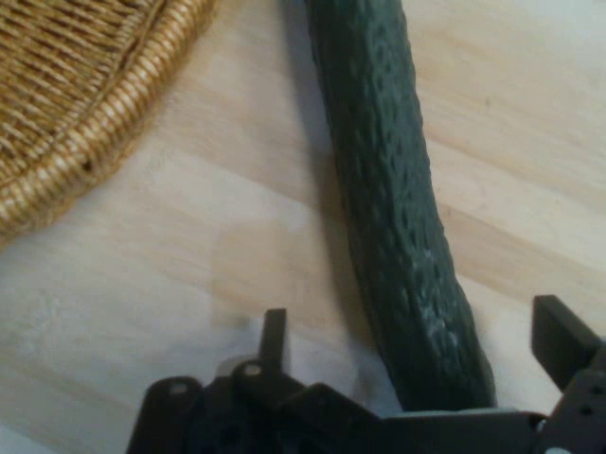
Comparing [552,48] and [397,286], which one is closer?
[397,286]

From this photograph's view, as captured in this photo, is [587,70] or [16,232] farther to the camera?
[587,70]

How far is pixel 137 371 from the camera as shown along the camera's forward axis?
0.677 feet

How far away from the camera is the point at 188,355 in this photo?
20.9 cm

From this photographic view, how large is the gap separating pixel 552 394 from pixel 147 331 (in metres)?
0.151

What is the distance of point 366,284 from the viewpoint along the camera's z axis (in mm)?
197

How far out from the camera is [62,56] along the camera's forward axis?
0.227 meters

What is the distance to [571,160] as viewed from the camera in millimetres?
236

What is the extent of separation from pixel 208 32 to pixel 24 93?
76mm

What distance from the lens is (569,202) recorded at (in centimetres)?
23.2

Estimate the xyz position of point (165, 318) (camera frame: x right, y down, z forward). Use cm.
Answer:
(-5.1, 3.4, 21.1)

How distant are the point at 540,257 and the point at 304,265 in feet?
0.304

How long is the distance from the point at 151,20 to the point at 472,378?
0.171 meters

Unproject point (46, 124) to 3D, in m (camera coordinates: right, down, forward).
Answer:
(-0.097, -0.039, 0.218)

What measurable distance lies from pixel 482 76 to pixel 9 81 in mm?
190

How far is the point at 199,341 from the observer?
210 millimetres

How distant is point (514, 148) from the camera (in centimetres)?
23.6

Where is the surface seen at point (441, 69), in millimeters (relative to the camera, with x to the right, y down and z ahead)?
(58, -66, 242)

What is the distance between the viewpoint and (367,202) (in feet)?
0.644

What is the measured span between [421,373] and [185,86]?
0.143m
